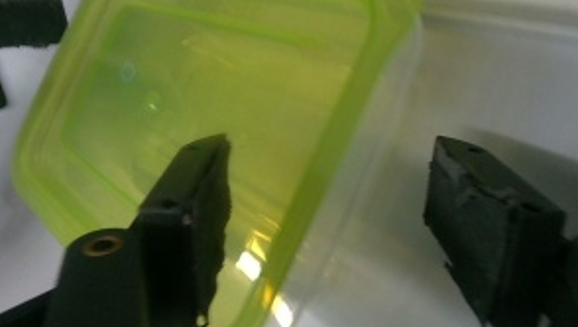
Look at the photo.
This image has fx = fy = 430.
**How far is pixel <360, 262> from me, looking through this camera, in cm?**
approx. 13.5 cm

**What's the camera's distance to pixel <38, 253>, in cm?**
approx. 24.3 cm

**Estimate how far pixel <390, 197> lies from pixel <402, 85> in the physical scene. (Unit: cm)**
approx. 3.6 cm

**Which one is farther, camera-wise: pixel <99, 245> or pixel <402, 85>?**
pixel <402, 85>

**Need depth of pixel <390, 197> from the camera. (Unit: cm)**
approx. 13.5 cm

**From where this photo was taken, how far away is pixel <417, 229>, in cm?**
approx. 12.8 cm

